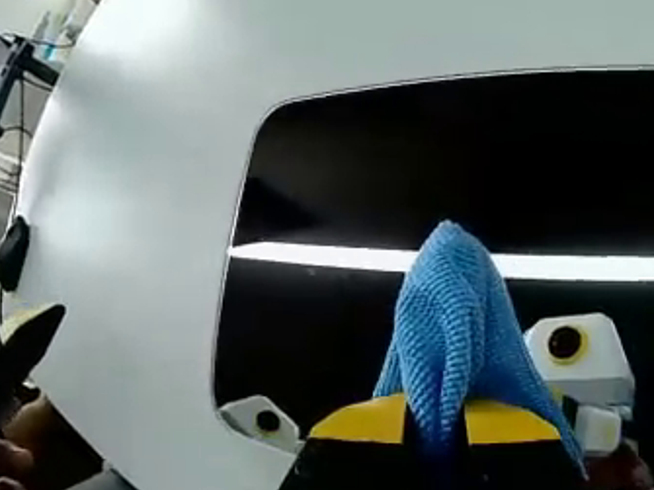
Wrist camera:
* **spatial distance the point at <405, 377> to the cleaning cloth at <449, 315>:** 1.9 centimeters
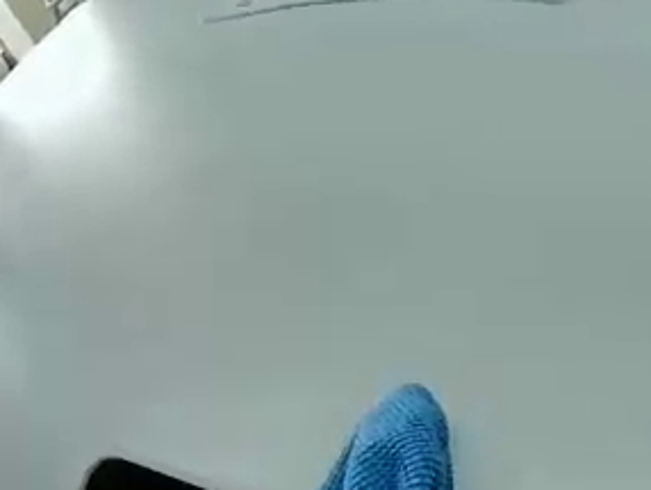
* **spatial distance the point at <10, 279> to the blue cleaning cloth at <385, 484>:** 27.2 centimeters
